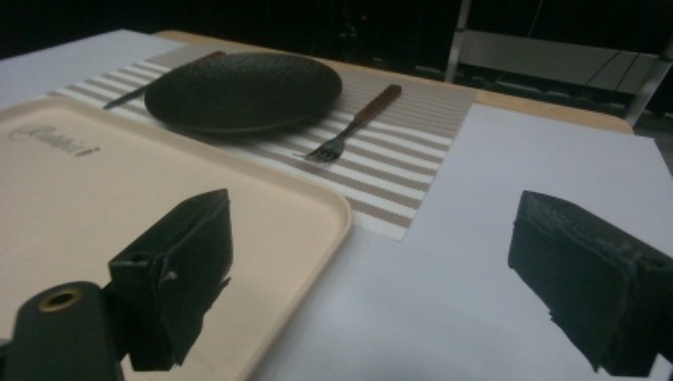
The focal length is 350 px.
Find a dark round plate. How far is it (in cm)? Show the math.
Position in the image: (243, 92)
Edges: (145, 103), (341, 83)
Size in the image = √((341 - 145)² + (103 - 83)²) = 197 px
Real size ≈ 20.2 cm
Distance from the camera = focal length × real size / size in the image = 350 × 20.2 / 197 = 35.9 cm
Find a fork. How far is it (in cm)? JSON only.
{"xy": [327, 153], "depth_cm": 31.1}
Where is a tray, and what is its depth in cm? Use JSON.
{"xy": [99, 170], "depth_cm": 28.6}
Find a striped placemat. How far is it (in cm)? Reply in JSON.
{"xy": [381, 173], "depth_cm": 29.2}
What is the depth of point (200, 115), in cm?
34.8
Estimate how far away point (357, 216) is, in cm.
25.1
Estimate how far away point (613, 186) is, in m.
0.283
